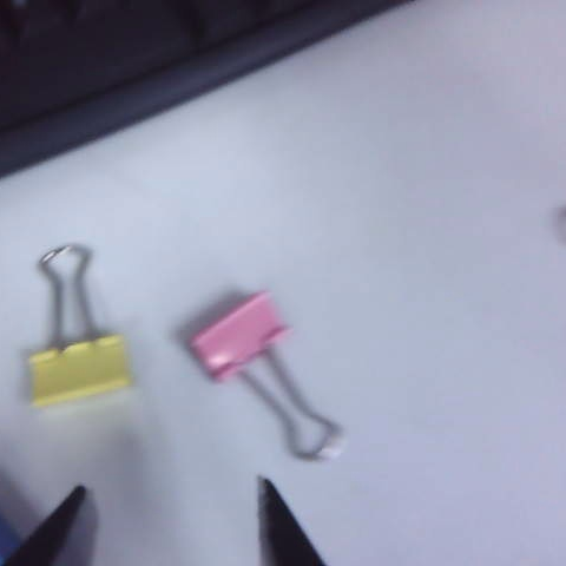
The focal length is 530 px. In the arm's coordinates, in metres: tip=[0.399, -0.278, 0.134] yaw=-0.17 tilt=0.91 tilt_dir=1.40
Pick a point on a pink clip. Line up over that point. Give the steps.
Pink clip: pixel (250, 329)
Spot straight below the gripper: (188, 504)
Gap right in the picture ≈ 0.015 m
Gap up in the picture ≈ 0.045 m
Picture right, in the arm's axes = (cos(yaw), sin(yaw)) = (cos(-0.17), sin(-0.17)) = (0.986, -0.169)
Picture up, in the arm's axes = (-sin(yaw), cos(yaw)) = (0.169, 0.986)
Move = gap right × picture right + gap up × picture up = 0.015 × (0.986, -0.169) + 0.045 × (0.169, 0.986) = (0.022, 0.042) m
Goal = tip + move = (0.399, -0.278) + (0.022, 0.042) = (0.421, -0.236) m
Length of the move = √(0.022² + 0.042²) = 0.047 m
Lined up before moving (within 0.02 m)? 0.047 ≥ 0.02, so no
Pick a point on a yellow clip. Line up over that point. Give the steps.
Yellow clip: pixel (85, 368)
Spot straight below the gripper: (188, 504)
Gap right in the picture ≈ -0.030 m
Gap up in the picture ≈ 0.032 m
Picture right, in the arm's axes = (cos(yaw), sin(yaw)) = (cos(-0.17), sin(-0.17)) = (0.986, -0.169)
Picture up, in the arm's axes = (-sin(yaw), cos(yaw)) = (0.169, 0.986)
Move = gap right × picture right + gap up × picture up = -0.030 × (0.986, -0.169) + 0.032 × (0.169, 0.986) = (-0.024, 0.037) m
Goal = tip + move = (0.399, -0.278) + (-0.024, 0.037) = (0.375, -0.241) m
Length of the move = √((-0.024)² + 0.037²) = 0.044 m
Lined up before moving (within 0.02 m)? 0.044 ≥ 0.02, so no
